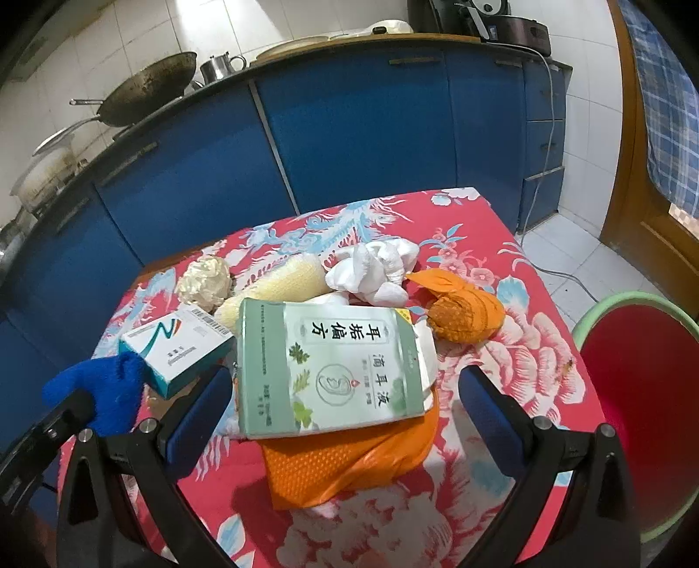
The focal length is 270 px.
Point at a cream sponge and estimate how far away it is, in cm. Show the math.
Position in the image: (280, 280)
Opposite edges: (214, 315), (324, 269)
Size in pixels = √((324 − 214)² + (315 − 269)²) = 119 px
Physical size ≈ 8.5 cm
Depth = focal length × physical size ÷ size in pixels = 270 × 8.5 ÷ 119 = 19.3 cm
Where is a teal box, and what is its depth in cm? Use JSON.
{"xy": [179, 345], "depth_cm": 14.0}
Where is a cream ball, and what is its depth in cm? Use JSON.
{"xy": [205, 280], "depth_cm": 22.7}
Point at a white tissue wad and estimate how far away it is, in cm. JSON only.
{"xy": [376, 271], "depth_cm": 18.4}
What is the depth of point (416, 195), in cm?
31.5
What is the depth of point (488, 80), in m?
0.515
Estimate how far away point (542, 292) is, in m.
0.172
